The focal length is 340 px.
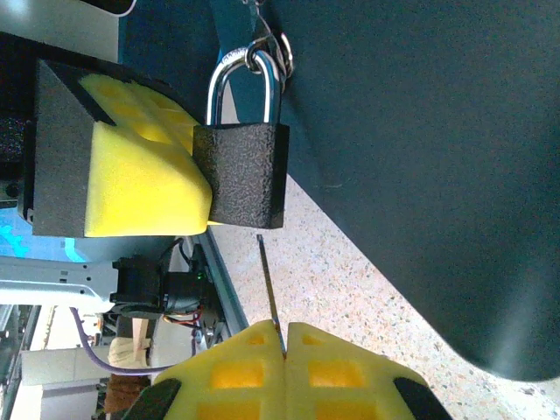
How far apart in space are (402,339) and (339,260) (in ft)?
0.263

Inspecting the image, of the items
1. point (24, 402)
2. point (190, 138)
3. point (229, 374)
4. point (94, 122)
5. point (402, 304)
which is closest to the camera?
point (229, 374)

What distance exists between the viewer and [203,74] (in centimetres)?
71.6

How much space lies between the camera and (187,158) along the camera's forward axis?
10.5 centimetres

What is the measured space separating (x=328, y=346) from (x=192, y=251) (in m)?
0.646

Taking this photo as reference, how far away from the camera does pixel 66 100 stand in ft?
0.326

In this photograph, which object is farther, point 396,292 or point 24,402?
point 24,402

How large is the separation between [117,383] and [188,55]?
3.266 meters

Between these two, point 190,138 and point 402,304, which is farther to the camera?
point 402,304

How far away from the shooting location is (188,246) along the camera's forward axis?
28.63 inches

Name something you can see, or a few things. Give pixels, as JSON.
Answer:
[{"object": "key", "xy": [269, 290]}]

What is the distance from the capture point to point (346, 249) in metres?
0.264

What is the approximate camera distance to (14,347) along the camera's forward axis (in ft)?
17.512

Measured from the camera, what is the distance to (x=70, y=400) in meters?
5.452

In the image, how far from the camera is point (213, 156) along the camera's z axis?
101 millimetres

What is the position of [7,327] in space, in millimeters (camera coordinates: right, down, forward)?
(-4327, 1803, 5356)

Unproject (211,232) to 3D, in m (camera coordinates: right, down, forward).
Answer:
(-0.124, 0.033, 0.610)

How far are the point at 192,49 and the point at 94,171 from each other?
0.683 metres
